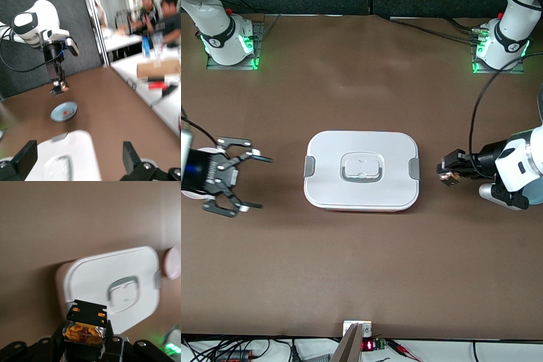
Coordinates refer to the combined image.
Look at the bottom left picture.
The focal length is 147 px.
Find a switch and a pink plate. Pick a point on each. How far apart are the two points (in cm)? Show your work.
Switch: at (85, 332), depth ≈ 12.4 cm
Pink plate: at (174, 261), depth ≈ 83.3 cm
Gap across the image ≈ 47.6 cm
Depth gap = 83.3 - 12.4 = 70.9 cm
Total distance = √(gap across the image² + depth gap²) = √(47.6² + 70.9²) = 85.4 cm
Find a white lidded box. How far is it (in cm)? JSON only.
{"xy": [97, 279], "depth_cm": 35.3}
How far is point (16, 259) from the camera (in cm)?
38.6
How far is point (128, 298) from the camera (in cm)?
42.1
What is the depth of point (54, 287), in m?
0.455
